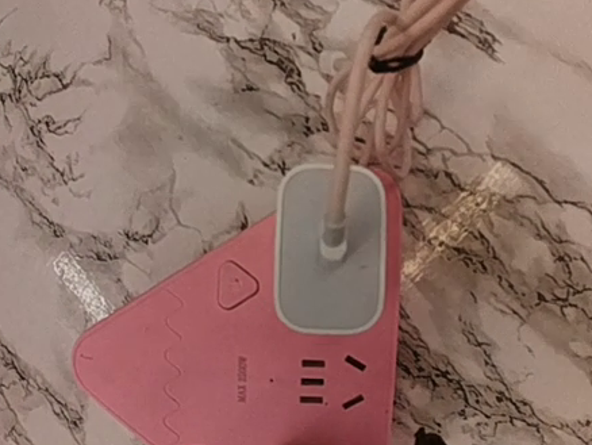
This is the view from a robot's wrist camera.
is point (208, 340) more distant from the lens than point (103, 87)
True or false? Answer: false
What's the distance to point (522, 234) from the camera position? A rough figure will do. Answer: roughly 0.18 m
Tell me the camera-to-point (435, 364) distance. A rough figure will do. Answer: roughly 0.18 m
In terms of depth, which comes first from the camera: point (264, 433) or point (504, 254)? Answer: point (264, 433)
